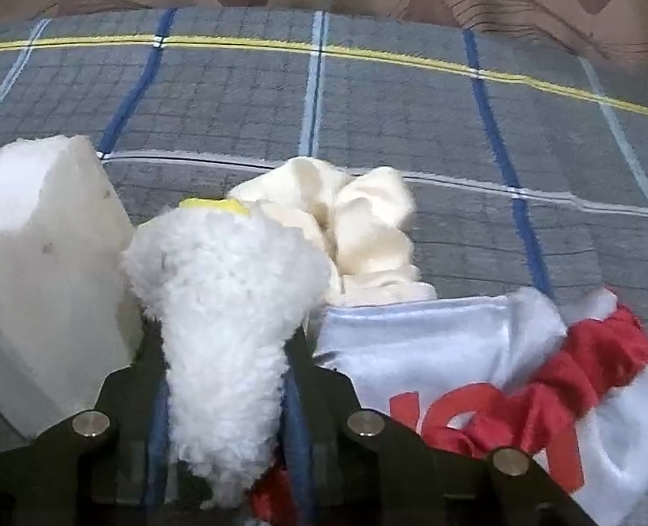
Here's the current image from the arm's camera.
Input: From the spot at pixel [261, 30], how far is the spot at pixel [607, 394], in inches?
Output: Around 11.0 inches.
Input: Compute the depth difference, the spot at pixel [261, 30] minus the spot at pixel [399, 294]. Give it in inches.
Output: Around 5.3 inches.
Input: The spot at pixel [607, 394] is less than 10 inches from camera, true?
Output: Yes.
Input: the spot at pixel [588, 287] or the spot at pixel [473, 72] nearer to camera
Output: The spot at pixel [588, 287].
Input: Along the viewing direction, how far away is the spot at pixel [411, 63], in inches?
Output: Around 11.2 inches.
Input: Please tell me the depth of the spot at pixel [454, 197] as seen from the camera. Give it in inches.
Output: Around 8.6 inches.
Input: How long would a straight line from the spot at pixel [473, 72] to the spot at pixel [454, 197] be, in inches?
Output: Around 4.7 inches.
